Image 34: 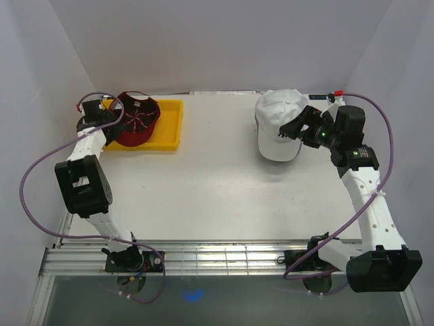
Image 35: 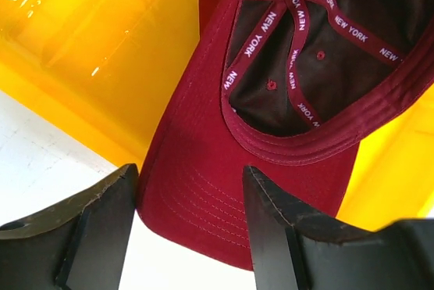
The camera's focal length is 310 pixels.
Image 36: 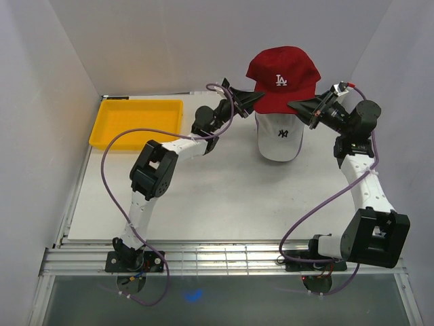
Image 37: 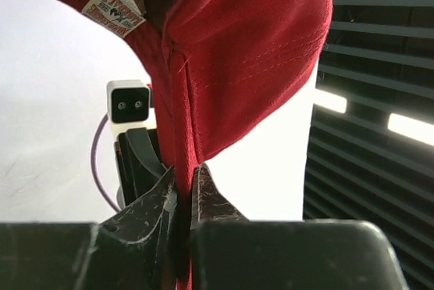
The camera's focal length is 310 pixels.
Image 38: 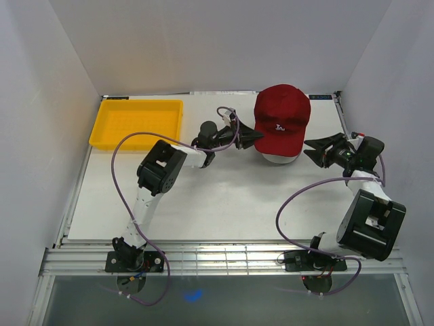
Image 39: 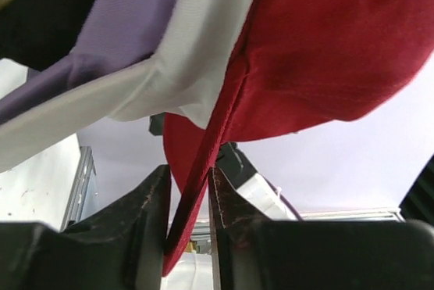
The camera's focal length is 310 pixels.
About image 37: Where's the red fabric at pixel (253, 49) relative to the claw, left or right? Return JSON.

{"value": "right"}

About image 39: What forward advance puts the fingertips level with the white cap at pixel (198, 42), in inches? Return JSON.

{"value_in": 0.4}

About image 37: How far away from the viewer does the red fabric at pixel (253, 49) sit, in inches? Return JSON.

{"value_in": 5.5}

